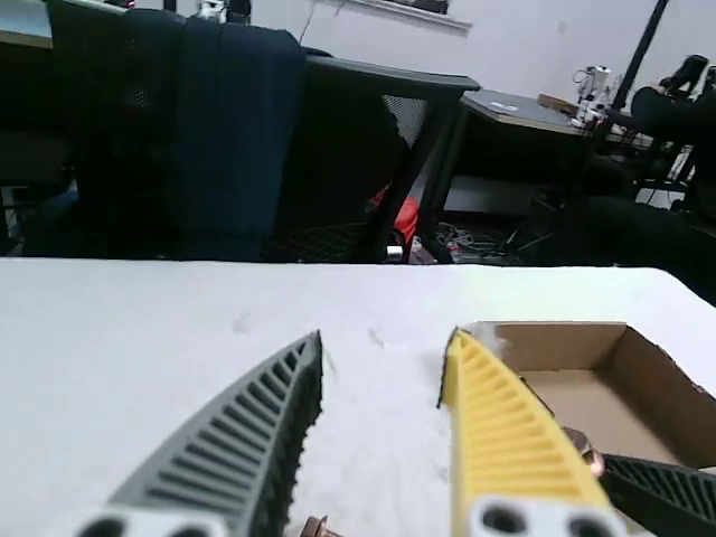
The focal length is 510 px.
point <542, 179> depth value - 2.21 meters
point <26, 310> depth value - 0.31 meters
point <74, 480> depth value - 0.23 meters
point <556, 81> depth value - 2.25 meters
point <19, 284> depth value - 0.33 meters
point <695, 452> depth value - 0.35 meters
